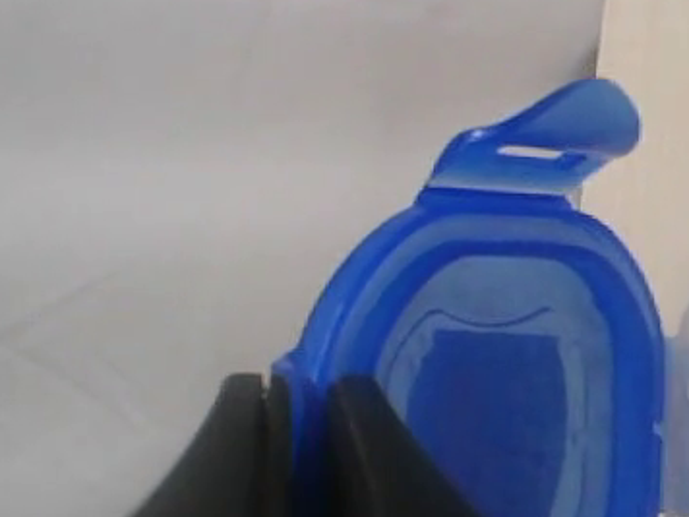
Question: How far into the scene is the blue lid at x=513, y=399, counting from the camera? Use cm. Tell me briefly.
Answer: Along the camera's viewing axis, the blue lid at x=513, y=399 is 15 cm out.

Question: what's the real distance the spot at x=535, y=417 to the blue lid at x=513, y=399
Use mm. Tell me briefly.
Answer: The spot at x=535, y=417 and the blue lid at x=513, y=399 are 5 mm apart.

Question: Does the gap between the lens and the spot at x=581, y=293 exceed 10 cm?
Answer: yes

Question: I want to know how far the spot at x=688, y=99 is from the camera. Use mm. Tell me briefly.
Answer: Looking through the camera, the spot at x=688, y=99 is about 455 mm away.

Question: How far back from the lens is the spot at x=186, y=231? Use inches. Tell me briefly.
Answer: The spot at x=186, y=231 lies at roughly 19 in from the camera.

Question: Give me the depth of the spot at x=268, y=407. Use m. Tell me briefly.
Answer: The distance between the lens and the spot at x=268, y=407 is 0.10 m.

